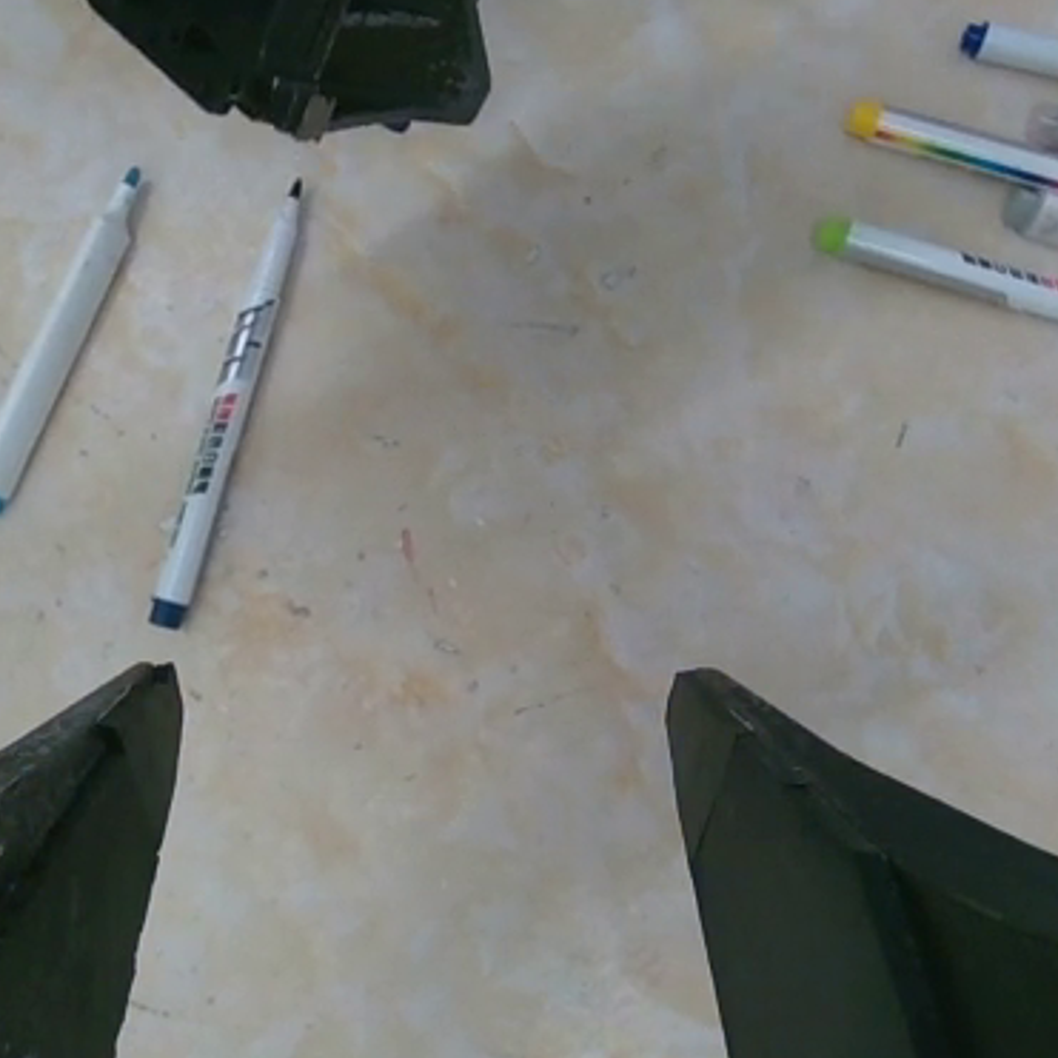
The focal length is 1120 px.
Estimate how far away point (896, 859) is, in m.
0.084
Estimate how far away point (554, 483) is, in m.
0.316
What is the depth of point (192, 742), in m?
0.313
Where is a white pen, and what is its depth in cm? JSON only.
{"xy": [243, 360], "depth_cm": 32.0}
